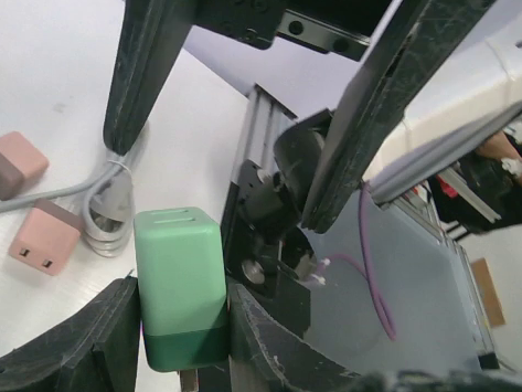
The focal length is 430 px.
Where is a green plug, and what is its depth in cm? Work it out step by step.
Pixel: (177, 241)
Opposite edges: (175, 209), (189, 369)
Size in the image = sqrt((189 - 175)^2 + (369 - 209)^2) = 161 px
Real size: about 5.1 cm
Distance = focal length * real size / size in the image = 430 * 5.1 / 161 = 13.6 cm
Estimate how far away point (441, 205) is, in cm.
128.1
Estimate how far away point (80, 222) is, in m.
0.34
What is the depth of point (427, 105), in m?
0.37
